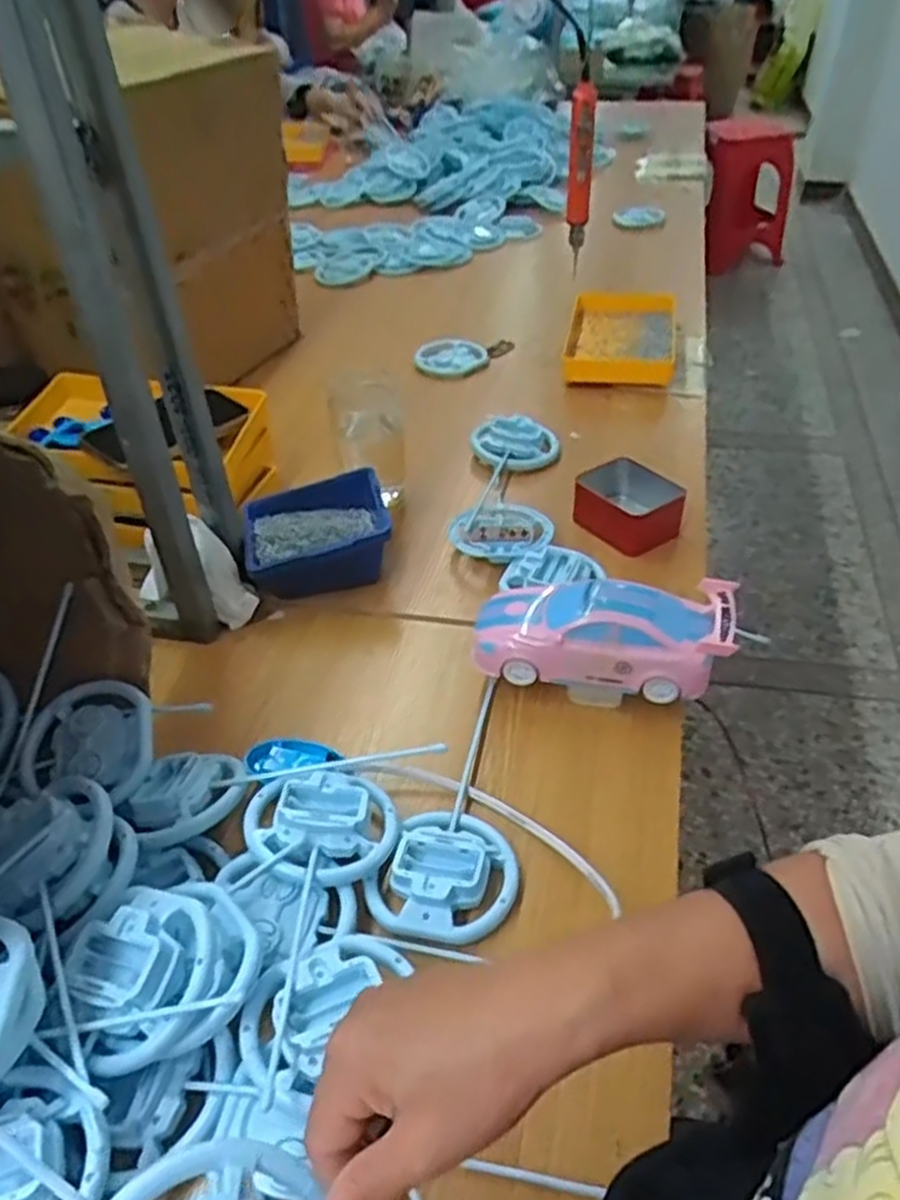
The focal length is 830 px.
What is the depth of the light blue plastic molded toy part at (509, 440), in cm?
86.4
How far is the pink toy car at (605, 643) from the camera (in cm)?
64.7
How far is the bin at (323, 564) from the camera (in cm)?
77.1
